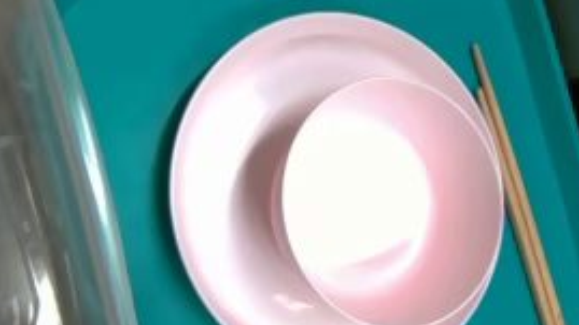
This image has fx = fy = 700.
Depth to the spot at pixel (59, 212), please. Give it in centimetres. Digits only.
28.5

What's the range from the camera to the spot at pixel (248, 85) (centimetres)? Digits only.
34.9

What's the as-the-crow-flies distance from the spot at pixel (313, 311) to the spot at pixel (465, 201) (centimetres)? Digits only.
9.9

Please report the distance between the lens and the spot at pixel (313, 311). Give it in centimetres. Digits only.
34.6

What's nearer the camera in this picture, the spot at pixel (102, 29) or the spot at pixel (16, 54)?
spot at pixel (16, 54)

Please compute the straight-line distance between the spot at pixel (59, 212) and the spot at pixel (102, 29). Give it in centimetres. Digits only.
10.0

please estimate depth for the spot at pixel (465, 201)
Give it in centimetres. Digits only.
36.6

